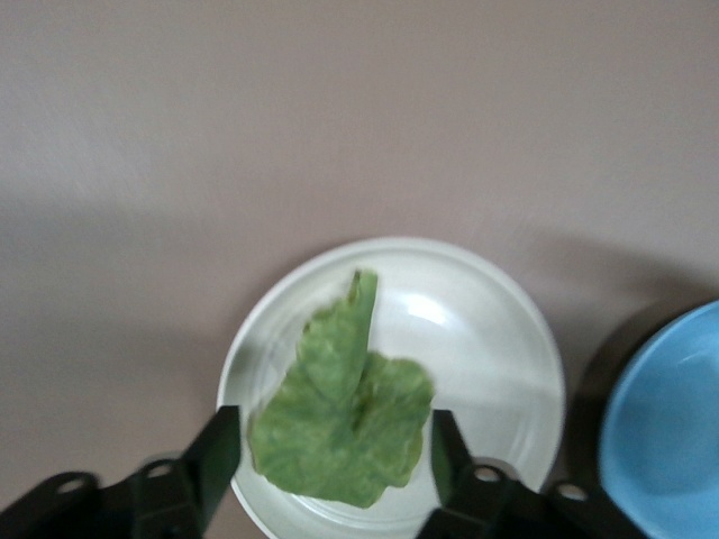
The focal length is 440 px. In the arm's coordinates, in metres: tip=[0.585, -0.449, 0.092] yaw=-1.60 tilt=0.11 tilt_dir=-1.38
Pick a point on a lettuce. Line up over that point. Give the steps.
Lettuce: at (343, 420)
Spot straight below the gripper: (329, 375)
Gap right in the picture: about 0.007 m
Gap up in the picture: about -0.028 m
Picture right, in the arm's axes = (cos(yaw), sin(yaw)) = (cos(-1.60), sin(-1.60)) = (-0.029, -1.000)
Picture up, in the arm's axes = (-sin(yaw), cos(yaw)) = (1.000, -0.029)
Move = gap right * picture right + gap up * picture up = 0.007 * (-0.029, -1.000) + (-0.028) * (1.000, -0.029) = (-0.028, -0.006) m
Goal = tip + move = (0.585, -0.449) + (-0.028, -0.006) = (0.557, -0.455) m
Length of the move = sqrt((-0.028)^2 + (-0.006)^2) = 0.029 m
Lined up before the move (within 0.02 m)? 0.029 >= 0.02, so no
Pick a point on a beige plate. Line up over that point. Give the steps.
Beige plate: at (495, 336)
Spot straight below the gripper: (329, 375)
Gap right in the picture: about 0.102 m
Gap up in the picture: about 0.017 m
Picture right, in the arm's axes = (cos(yaw), sin(yaw)) = (cos(-1.60), sin(-1.60)) = (-0.029, -1.000)
Picture up, in the arm's axes = (-sin(yaw), cos(yaw)) = (1.000, -0.029)
Move = gap right * picture right + gap up * picture up = 0.102 * (-0.029, -1.000) + 0.017 * (1.000, -0.029) = (0.014, -0.102) m
Goal = tip + move = (0.585, -0.449) + (0.014, -0.102) = (0.599, -0.551) m
Length of the move = sqrt(0.014^2 + (-0.102)^2) = 0.103 m
Lined up before the move (within 0.02 m)? 0.103 >= 0.02, so no
